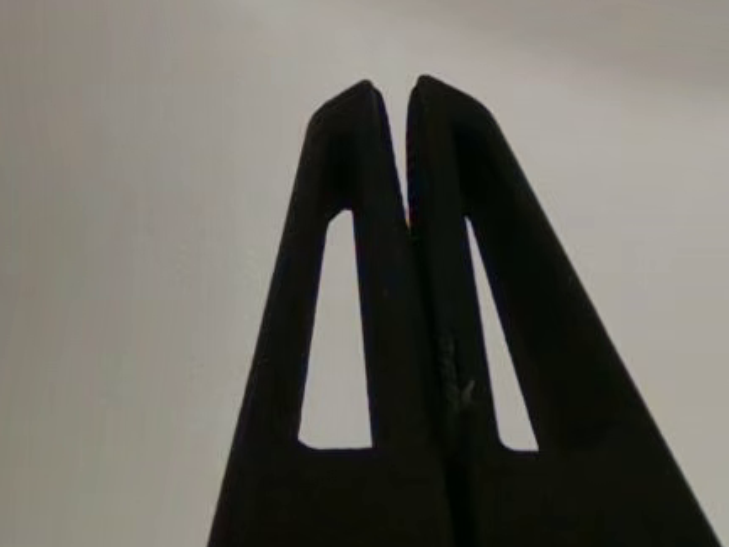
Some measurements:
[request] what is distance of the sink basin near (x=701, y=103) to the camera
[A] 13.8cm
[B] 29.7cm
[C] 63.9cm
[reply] [B] 29.7cm
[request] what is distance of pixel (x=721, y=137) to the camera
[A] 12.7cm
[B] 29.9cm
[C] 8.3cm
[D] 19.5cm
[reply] [B] 29.9cm
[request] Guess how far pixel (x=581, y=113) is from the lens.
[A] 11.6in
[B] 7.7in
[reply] [A] 11.6in
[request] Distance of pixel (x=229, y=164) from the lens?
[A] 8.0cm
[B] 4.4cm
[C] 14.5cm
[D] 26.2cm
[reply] [D] 26.2cm
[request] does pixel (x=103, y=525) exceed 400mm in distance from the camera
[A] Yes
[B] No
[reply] [B] No
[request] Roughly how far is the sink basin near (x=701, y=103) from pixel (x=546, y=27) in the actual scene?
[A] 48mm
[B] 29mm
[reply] [A] 48mm
